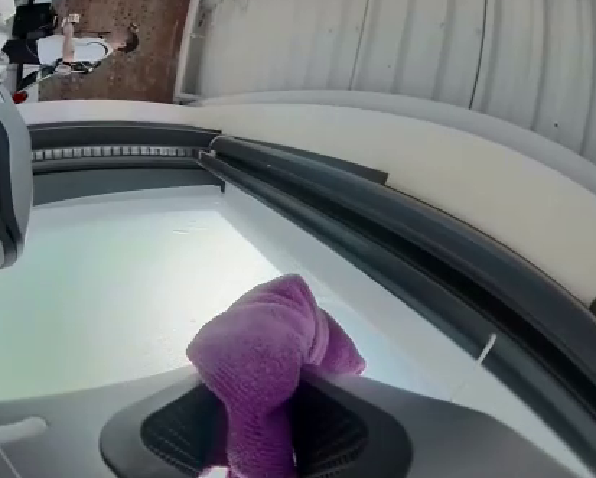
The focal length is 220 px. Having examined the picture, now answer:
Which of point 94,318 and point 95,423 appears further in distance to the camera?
point 94,318

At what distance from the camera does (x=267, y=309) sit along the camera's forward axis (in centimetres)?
9.6

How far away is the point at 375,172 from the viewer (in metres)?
0.830

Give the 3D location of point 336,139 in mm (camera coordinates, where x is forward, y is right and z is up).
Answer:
(1080, 205, 504)

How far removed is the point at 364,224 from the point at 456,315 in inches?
3.63

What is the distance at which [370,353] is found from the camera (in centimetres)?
16.2

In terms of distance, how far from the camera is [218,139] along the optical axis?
35.4cm

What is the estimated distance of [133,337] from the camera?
0.367ft

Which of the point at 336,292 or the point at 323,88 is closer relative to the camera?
the point at 336,292

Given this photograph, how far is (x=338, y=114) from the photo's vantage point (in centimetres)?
105.9

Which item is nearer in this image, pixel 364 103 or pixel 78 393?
pixel 78 393

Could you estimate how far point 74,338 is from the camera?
0.090 meters

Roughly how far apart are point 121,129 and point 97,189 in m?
0.105

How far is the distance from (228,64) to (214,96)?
462mm

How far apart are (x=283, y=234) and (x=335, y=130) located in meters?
1.015

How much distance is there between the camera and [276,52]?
1646 mm

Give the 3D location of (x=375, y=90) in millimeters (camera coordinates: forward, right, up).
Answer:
(1137, 468, 851)
